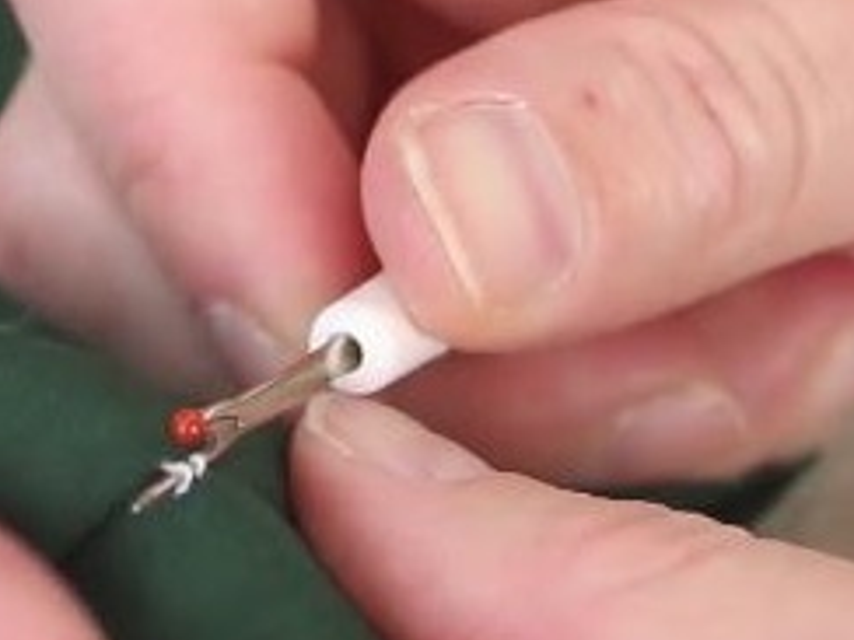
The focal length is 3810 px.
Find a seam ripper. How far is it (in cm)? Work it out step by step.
Location: (330, 361)
Endpoints: (131, 505), (407, 316)
Apparent size = sqrt((407 - 131)**2 + (505 - 316)**2) = 335 px
Real size ~ 2.6 cm
Depth = focal length * real size / apparent size = 3810 * 2.6 / 335 = 29.6 cm
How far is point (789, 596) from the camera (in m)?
0.258
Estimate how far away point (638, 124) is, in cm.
28.8
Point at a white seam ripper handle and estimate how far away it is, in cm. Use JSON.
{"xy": [376, 337], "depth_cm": 29.0}
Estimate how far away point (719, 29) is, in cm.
29.5
